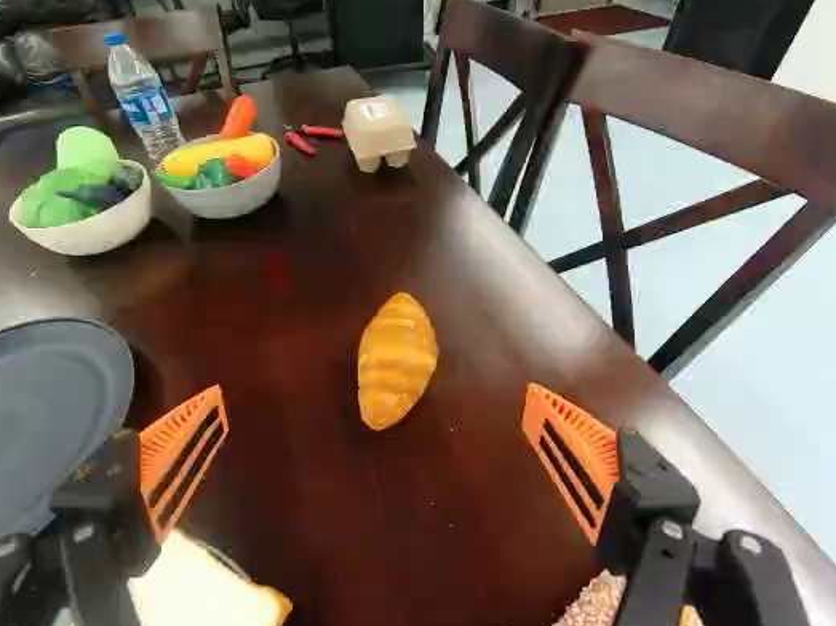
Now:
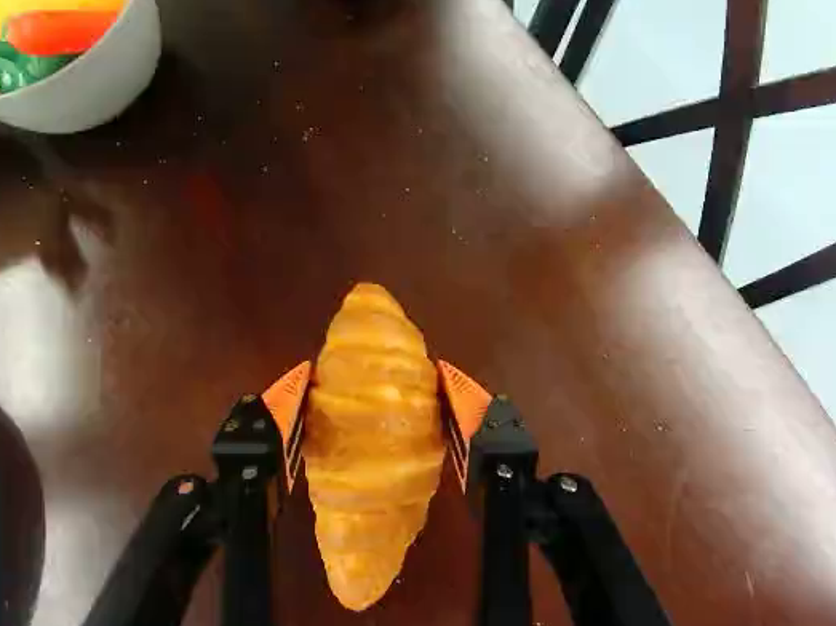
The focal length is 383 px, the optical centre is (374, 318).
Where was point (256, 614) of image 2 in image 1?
on the gripper
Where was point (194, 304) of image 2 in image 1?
[278, 301]
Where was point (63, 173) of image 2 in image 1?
[205, 238]
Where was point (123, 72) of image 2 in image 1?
[259, 191]
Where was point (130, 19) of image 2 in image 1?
[271, 168]
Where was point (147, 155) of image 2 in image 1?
[259, 234]
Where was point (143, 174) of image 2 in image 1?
[255, 242]
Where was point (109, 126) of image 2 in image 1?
[238, 220]
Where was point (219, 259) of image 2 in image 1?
[296, 282]
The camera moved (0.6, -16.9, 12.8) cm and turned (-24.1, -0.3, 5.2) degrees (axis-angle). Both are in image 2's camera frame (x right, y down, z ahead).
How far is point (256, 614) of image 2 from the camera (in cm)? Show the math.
In image 1: it moves with the camera, so can't triangulate
Depth by eye ≈ 8.7 cm
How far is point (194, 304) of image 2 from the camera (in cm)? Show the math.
In image 1: (278, 301)
Lens distortion: small
With the camera's turn undone = (278, 301) rotated by (24.1, 0.3, -5.2) degrees = (260, 137)
Parallax in y = 137 − 304 = -167 px
Pixels from centre = 137 − 318 = -181 px
Depth = (focal length × move down − pixels from centre × move ahead) ÷ parallax = (383 × (-16.9) − (-181) × 12.8) ÷ (-167) = (-6472.7 − (-2316.8)) ÷ (-167) = -4155.9 ÷ (-167) = 24.9 cm
